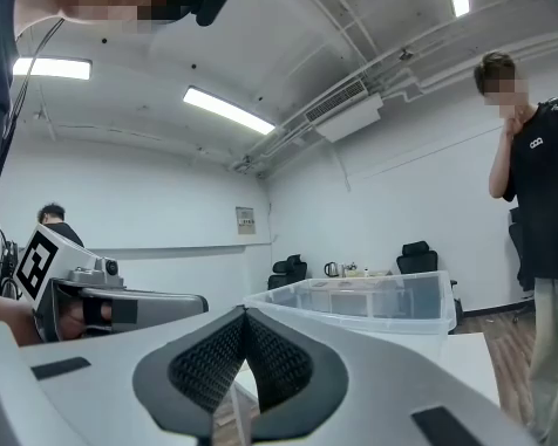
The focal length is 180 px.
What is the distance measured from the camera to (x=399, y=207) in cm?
230.3

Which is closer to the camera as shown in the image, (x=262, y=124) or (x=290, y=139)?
(x=262, y=124)

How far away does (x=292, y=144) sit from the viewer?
3.355m

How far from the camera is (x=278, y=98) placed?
2316mm

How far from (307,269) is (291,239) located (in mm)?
656

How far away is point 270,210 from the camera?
3.845 metres

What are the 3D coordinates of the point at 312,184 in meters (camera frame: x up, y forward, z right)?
(0.697, 3.197, 0.616)

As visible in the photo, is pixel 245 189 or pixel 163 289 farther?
pixel 245 189

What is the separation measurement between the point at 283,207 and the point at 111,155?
3.129 meters

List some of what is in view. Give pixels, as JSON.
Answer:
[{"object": "bin", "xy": [369, 301]}]

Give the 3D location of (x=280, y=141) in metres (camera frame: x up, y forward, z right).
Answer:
(1.396, 2.862, 0.058)

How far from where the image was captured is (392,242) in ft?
7.730

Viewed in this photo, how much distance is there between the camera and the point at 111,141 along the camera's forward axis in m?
1.709

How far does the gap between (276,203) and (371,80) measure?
2713mm

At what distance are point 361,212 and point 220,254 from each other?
92.11 inches

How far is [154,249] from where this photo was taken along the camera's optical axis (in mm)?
2058

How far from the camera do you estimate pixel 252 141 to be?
3006 millimetres

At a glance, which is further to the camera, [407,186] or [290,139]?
[290,139]
